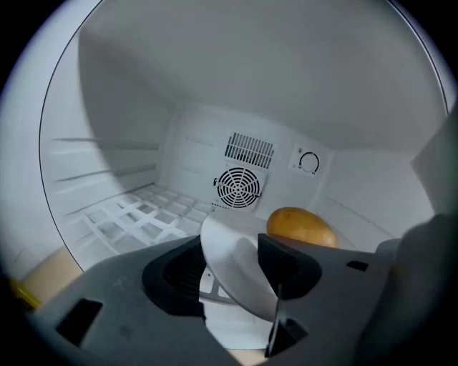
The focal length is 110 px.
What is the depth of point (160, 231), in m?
0.096
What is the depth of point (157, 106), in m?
0.133
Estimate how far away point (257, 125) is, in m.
0.165
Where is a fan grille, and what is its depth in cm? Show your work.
Pixel: (238, 188)
Edges: (218, 194), (258, 180)
Size in the image = sqrt((258 - 218)^2 + (194 - 180)^2) = 42 px
Real size: about 7.4 cm
Depth = focal length * real size / size in the image = 110 * 7.4 / 42 = 19.4 cm
